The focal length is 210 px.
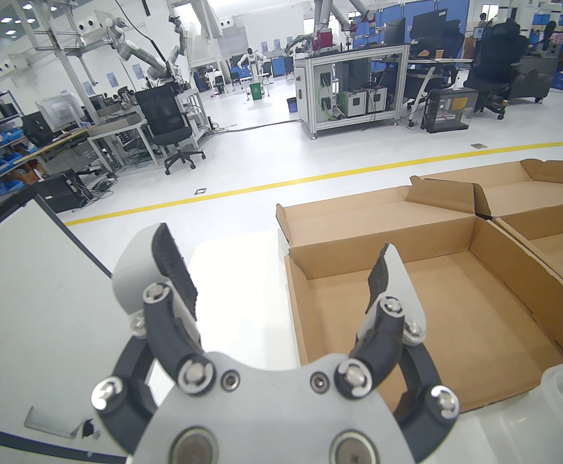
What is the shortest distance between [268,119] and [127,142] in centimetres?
252.2

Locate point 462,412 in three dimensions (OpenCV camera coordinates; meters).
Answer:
(0.200, 0.190, 0.199)

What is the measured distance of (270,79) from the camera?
5785 millimetres

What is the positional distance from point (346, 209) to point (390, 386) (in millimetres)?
397

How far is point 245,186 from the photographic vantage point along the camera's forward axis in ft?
7.269

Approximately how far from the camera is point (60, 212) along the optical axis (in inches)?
100.44

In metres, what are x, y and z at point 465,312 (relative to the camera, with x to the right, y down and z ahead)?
(0.262, 0.106, 0.273)

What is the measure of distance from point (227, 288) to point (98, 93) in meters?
5.190

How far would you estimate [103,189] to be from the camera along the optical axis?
111.38 inches

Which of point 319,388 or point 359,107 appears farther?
point 359,107

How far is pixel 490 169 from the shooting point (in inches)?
20.01

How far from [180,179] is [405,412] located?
2939 mm

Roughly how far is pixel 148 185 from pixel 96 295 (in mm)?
2605

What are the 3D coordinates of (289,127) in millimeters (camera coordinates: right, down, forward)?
(251, -1788, 3472)

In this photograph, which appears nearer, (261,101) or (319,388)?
(319,388)

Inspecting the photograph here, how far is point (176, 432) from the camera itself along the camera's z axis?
0.048m

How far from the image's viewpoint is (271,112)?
4251 mm

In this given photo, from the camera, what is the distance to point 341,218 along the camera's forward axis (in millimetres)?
460

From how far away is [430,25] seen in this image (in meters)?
2.062

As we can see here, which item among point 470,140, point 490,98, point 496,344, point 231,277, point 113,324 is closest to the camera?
point 496,344

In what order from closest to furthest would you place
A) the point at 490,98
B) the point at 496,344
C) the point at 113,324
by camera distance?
the point at 496,344 < the point at 113,324 < the point at 490,98

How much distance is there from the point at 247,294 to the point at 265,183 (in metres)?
1.910

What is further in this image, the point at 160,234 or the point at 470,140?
the point at 470,140
